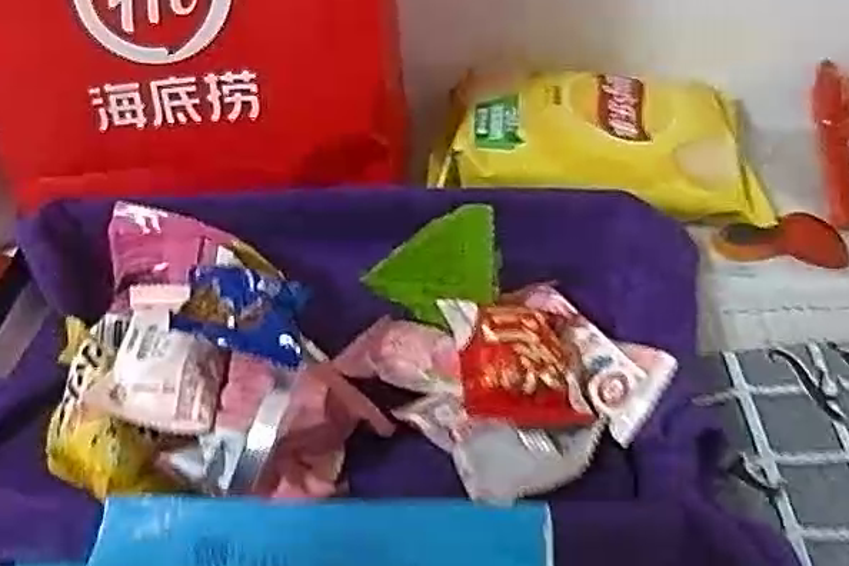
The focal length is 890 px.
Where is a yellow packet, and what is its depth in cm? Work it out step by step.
Pixel: (665, 142)
Endpoints: (454, 119), (745, 158)
Size in the image = sqrt((745 - 454)**2 + (158 - 119)**2) = 294 px
True size ~ 16.6 cm
Distance = focal length * true size / size in the image = 890 * 16.6 / 294 = 50.3 cm
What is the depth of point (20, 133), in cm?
42.0
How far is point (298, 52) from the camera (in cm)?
39.9
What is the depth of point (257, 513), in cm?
27.6
